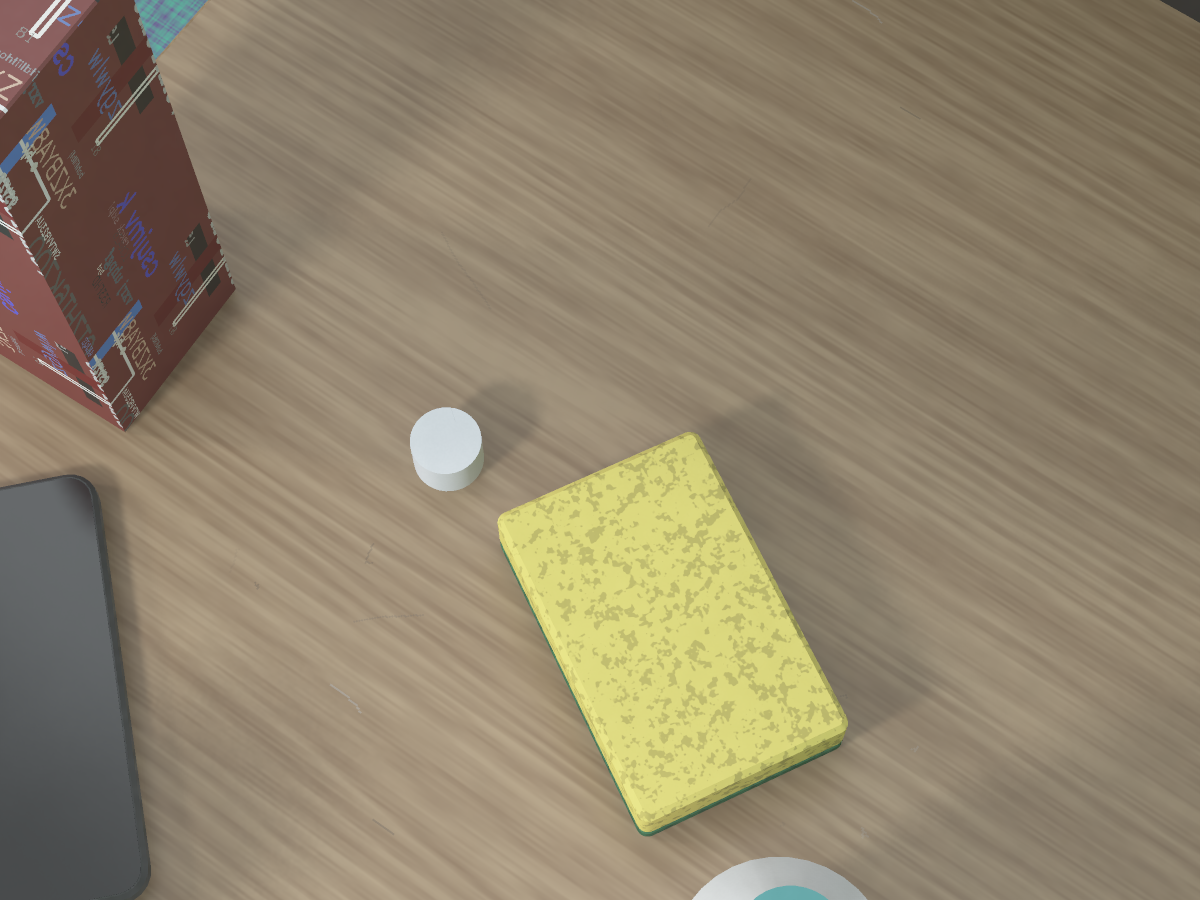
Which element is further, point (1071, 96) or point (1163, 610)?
point (1071, 96)

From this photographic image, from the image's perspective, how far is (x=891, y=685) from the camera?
0.773m

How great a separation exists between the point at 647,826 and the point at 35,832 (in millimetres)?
196

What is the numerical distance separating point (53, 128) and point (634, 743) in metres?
0.261

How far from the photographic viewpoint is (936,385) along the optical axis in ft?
2.666

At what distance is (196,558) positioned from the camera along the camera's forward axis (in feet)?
2.595

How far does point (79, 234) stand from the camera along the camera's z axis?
698mm

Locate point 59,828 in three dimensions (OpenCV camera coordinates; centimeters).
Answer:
(-17.3, 12.1, 74.9)

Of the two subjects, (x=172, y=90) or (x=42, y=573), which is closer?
(x=42, y=573)

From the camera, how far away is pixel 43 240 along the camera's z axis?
2.231 feet

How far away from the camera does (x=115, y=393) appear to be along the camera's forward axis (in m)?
0.783

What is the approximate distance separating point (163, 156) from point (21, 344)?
10.4cm

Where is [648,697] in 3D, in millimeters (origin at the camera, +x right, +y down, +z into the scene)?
(15, 79, 746)

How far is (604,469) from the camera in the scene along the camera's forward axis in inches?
30.57

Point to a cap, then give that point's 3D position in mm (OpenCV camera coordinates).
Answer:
[447, 449], at (-51, 0, 787)

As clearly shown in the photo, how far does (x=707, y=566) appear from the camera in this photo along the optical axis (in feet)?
2.501

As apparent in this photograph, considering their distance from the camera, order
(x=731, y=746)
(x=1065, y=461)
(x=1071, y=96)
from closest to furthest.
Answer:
(x=731, y=746) < (x=1065, y=461) < (x=1071, y=96)

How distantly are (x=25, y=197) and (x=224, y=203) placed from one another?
186mm
